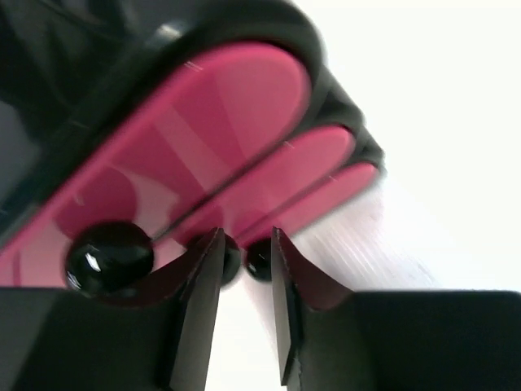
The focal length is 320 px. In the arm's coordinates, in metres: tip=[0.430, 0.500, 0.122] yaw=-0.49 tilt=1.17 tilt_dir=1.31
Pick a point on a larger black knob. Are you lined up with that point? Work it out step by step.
Larger black knob: pixel (111, 256)
Going straight down, the gripper lands at: (315, 249)
Error right in the image ≈ -0.018 m
Error up in the image ≈ -0.012 m
Image right, in the arm's axes = (cos(yaw), sin(yaw)) = (cos(-0.49), sin(-0.49)) = (0.882, -0.471)
Image up, in the arm's axes = (-sin(yaw), cos(yaw)) = (0.471, 0.882)
Move = error right × image right + error up × image up = -0.018 × (0.882, -0.471) + (-0.012) × (0.471, 0.882) = (-0.022, -0.002) m
New position = tip + move = (0.430, 0.500) + (-0.022, -0.002) = (0.408, 0.498) m
Length of the move = √((-0.022)² + (-0.002)²) = 0.022 m
Lined up (within 0.02 m)? 0.022 ≥ 0.02, so no
